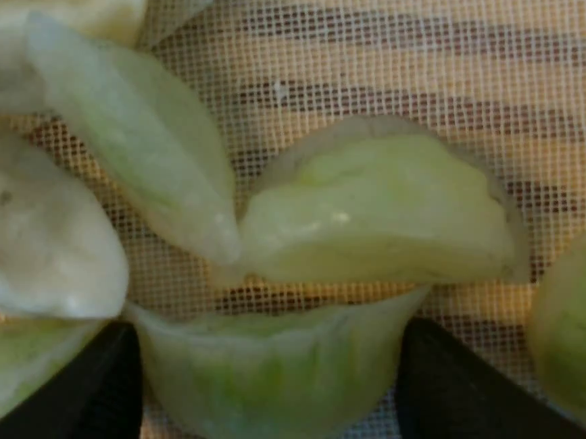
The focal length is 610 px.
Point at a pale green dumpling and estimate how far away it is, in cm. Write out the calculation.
Position in the image: (258, 375)
Opposite edges: (146, 376), (397, 361)
Span in pixels = sqrt((397 - 146)^2 + (376 - 361)^2) = 251 px
True span: about 4.5 cm
Distance = focal length * true span / span in pixels = 610 * 4.5 / 251 = 10.9 cm
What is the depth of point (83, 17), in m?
0.100
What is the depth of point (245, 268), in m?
0.103
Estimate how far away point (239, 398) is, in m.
0.102
